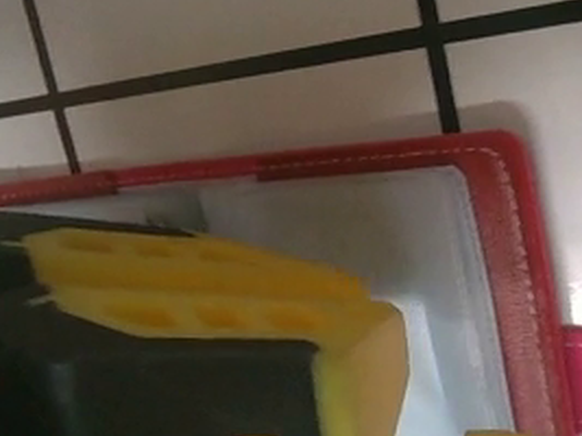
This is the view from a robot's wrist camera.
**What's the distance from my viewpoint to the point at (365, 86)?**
167 mm

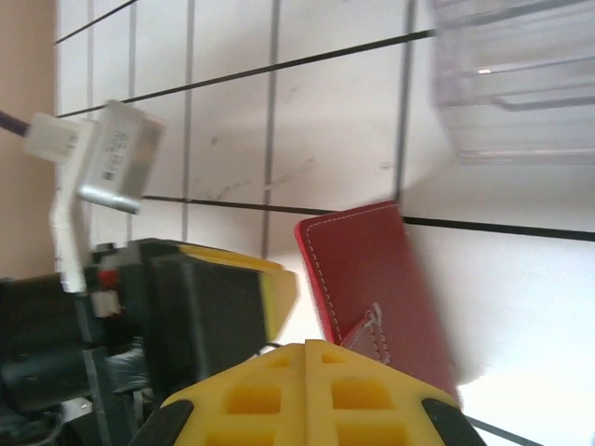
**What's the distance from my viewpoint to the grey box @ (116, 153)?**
146 mm

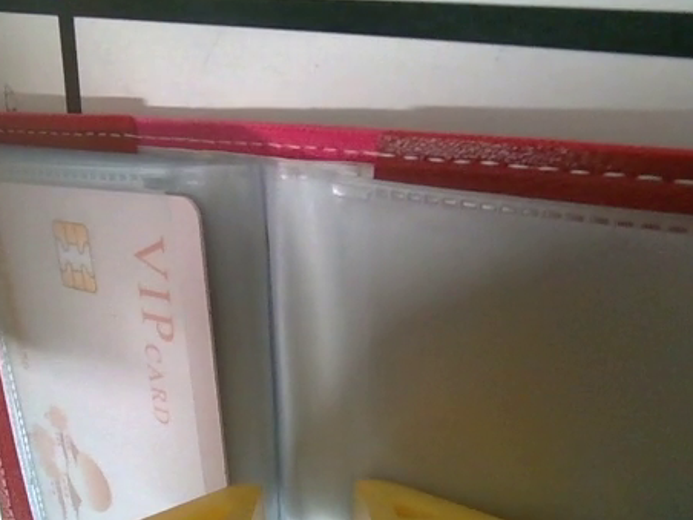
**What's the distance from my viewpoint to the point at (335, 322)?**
82 mm

